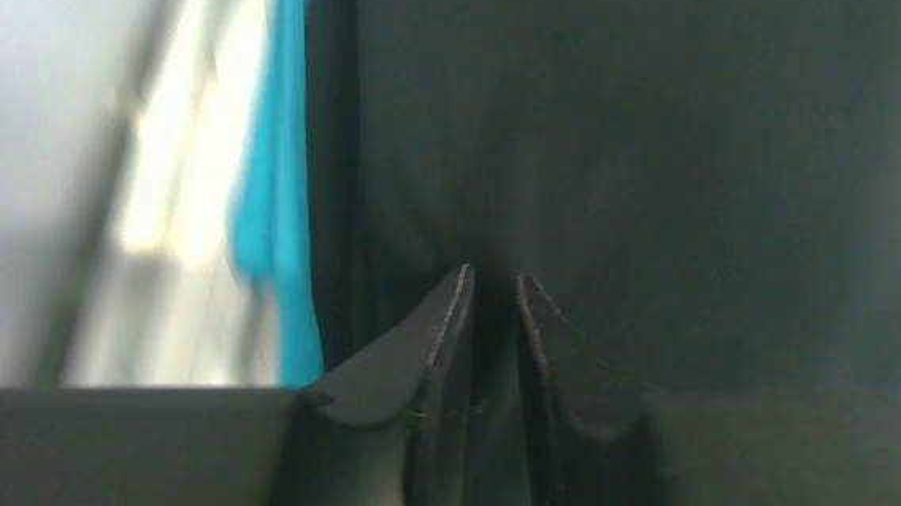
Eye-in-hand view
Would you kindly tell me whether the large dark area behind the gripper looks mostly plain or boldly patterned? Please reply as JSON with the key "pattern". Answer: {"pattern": "mostly plain"}
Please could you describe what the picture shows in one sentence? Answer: Two dark gripper fingers point towards a large, dark, out-of-focus surface, with a bright blue strip and a blurred pale grey and white area on the left.
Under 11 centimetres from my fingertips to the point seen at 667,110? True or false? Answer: true
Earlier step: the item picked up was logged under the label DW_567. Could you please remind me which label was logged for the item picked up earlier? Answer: The item was logged under the label DW_567.
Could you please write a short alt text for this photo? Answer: A blurry close-up of a dark surface behind two gripper fingers, with a bright blue strip to the left.
